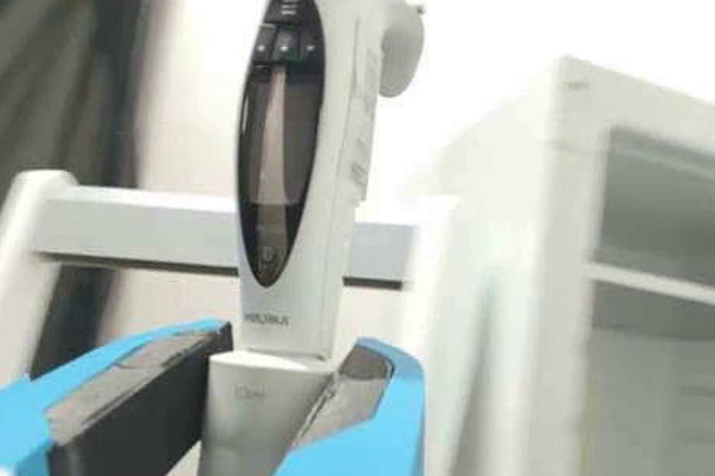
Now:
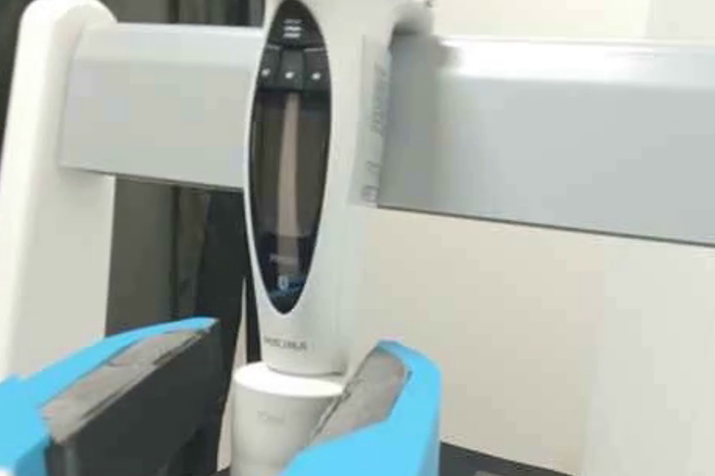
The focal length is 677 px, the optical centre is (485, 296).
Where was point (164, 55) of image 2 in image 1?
[104, 201]
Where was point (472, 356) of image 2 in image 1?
out of view
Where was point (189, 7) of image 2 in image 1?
hidden
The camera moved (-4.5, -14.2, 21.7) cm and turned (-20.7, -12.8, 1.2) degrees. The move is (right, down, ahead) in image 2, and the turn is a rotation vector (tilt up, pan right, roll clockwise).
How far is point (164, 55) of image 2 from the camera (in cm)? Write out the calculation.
Same point in image 1: (104, 201)
Lens distortion: small
With the camera's turn undone = (104, 201) rotated by (20.7, 12.8, -1.2) degrees = (249, -44)
Parallax in y = -44 - 55 = -99 px
Pixels from centre = -44 - 296 = -340 px
Depth = (focal length · move down - pixels from centre · move ahead) / parallax = (677 · (-14.2) - (-340) · 21.7) / (-99) = (-9613.4 - (-7378)) / (-99) = -2235.4 / (-99) = 22.6 cm
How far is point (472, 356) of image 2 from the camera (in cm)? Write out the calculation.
Same point in image 1: out of view, so can't triangulate
Depth by eye ≈ 104.6 cm
